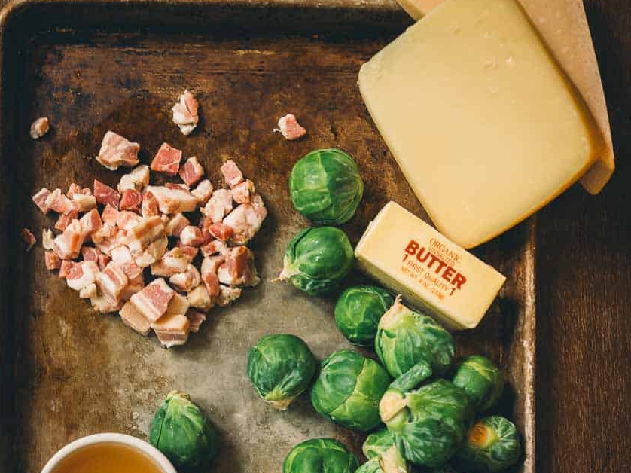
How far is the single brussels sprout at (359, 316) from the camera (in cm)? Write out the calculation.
Opposite edges: (374, 284), (348, 341)
True span ≈ 3.7 cm
Apparent span = √((374 − 348)² + (341 − 284)²) = 63 px
Focal length ≈ 1750 px
Distance = focal length × true span ÷ apparent span = 1750 × 3.7 ÷ 63 = 102.8 cm
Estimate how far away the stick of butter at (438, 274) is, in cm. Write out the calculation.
Opposite edges: (366, 228), (489, 309)
True span ≈ 8.7 cm
Apparent span = √((489 − 366)² + (309 − 228)²) = 147 px
Distance = focal length × true span ÷ apparent span = 1750 × 8.7 ÷ 147 = 103.6 cm
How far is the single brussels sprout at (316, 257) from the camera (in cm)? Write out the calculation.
Opposite edges: (282, 263), (354, 262)
True span ≈ 4.2 cm
Apparent span = √((354 − 282)² + (263 − 262)²) = 72 px
Distance = focal length × true span ÷ apparent span = 1750 × 4.2 ÷ 72 = 102.1 cm
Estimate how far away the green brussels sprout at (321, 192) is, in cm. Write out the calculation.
Opposite edges: (326, 148), (326, 226)
True span ≈ 4.6 cm
Apparent span = 226 − 148 = 78 px
Distance = focal length × true span ÷ apparent span = 1750 × 4.6 ÷ 78 = 103.2 cm
